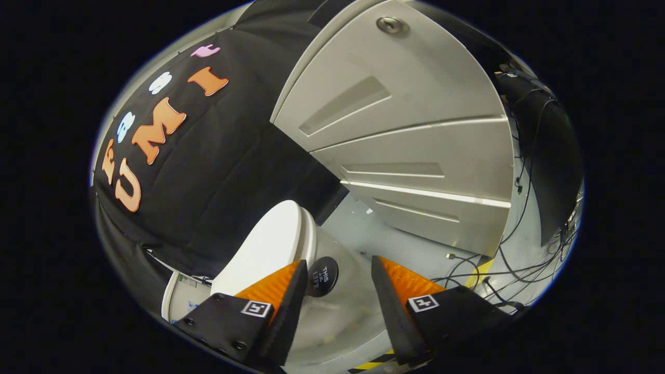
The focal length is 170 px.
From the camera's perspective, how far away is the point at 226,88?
617mm

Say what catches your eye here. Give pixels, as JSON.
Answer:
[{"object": "square black-and-white coded marker", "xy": [256, 308]}, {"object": "raised toilet lid", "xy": [265, 249]}, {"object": "round black sticker", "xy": [322, 277]}]

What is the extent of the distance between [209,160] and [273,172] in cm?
42.3

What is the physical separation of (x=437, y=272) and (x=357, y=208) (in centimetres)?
49.3

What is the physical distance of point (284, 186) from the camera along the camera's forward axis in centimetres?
107.0

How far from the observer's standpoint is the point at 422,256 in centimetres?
48.7

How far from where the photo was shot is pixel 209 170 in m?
0.790

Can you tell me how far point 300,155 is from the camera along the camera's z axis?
1.021 metres

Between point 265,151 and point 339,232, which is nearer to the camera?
point 339,232

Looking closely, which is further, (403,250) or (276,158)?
(276,158)

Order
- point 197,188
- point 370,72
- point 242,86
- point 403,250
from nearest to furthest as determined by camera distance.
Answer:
point 370,72
point 403,250
point 242,86
point 197,188

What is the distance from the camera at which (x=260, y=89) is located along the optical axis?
2.349 feet

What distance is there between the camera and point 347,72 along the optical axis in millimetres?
146

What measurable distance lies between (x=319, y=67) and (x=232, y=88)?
2.946 ft

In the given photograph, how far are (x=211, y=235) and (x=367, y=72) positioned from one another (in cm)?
136.4

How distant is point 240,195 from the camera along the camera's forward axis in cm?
95.2

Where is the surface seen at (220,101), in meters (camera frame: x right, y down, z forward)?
(-0.659, -0.597, 0.640)

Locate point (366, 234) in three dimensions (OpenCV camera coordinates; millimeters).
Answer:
(120, 194, 691)
